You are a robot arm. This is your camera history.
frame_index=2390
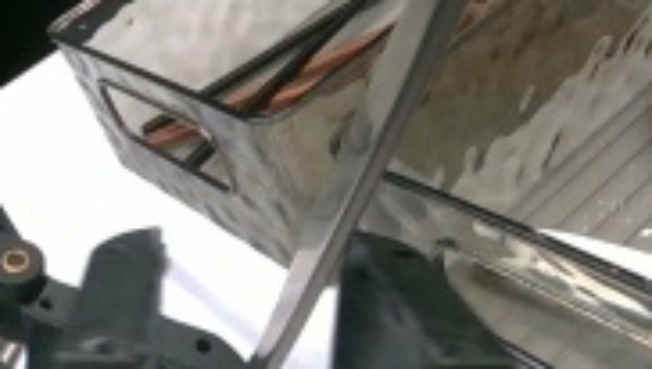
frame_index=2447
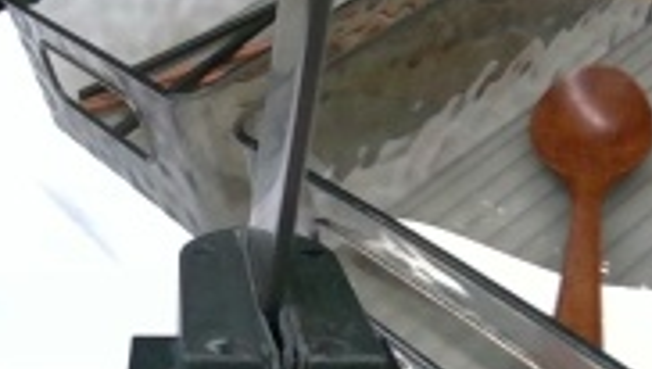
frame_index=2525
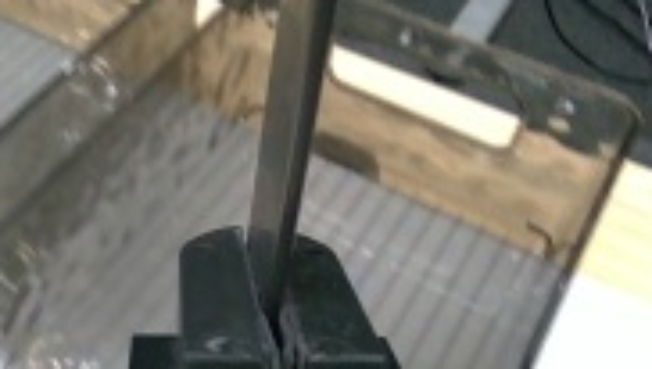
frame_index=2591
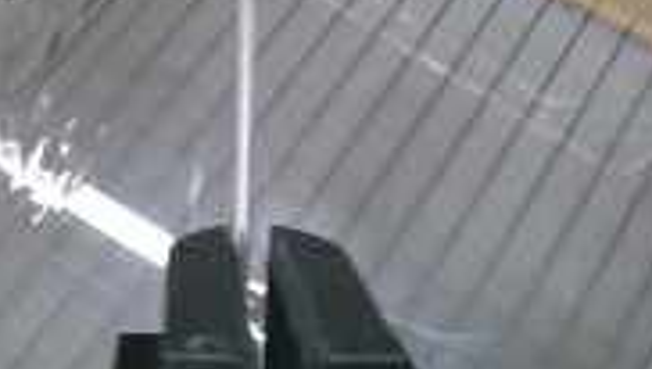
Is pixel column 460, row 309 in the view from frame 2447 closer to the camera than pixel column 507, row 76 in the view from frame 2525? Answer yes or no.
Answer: yes
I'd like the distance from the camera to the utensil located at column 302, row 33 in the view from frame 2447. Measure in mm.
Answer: 78
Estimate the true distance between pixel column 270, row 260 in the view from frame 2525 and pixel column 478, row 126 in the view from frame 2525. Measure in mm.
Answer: 255
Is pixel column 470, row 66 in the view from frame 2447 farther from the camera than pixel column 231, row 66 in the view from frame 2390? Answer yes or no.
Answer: no
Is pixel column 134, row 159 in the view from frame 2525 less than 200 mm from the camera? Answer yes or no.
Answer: no
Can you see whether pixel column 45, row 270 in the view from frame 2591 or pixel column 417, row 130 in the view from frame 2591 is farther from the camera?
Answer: pixel column 417, row 130 in the view from frame 2591
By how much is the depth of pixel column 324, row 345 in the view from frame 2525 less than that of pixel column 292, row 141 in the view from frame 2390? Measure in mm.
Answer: 159
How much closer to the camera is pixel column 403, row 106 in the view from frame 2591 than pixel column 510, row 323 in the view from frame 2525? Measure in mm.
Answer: 124
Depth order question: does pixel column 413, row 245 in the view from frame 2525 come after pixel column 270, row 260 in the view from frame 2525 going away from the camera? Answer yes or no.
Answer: yes
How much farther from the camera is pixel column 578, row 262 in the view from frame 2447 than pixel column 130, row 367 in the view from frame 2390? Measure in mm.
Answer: 187
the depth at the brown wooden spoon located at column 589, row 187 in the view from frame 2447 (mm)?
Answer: 281
